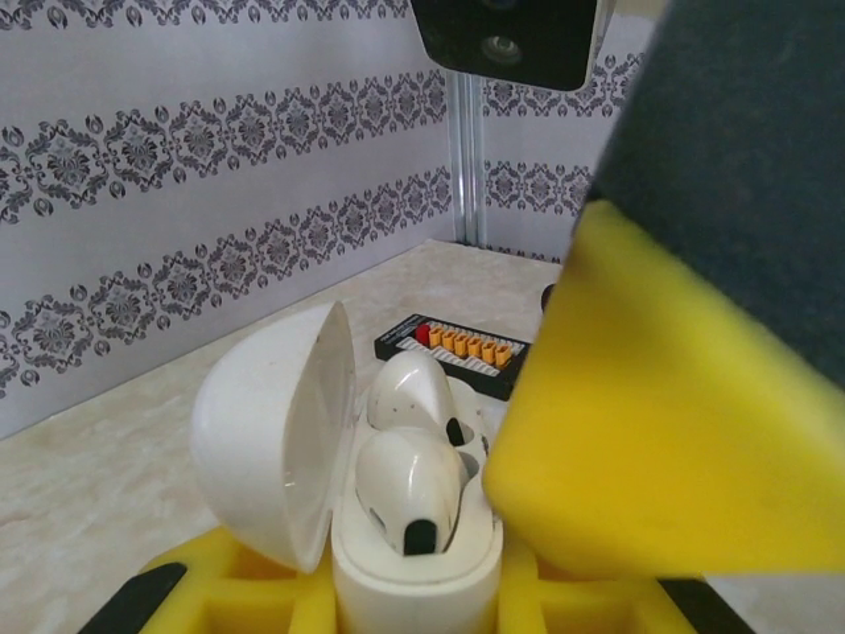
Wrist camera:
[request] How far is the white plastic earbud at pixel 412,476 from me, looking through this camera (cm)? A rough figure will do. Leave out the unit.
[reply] 6
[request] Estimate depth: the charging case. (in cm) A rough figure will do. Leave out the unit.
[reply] 5
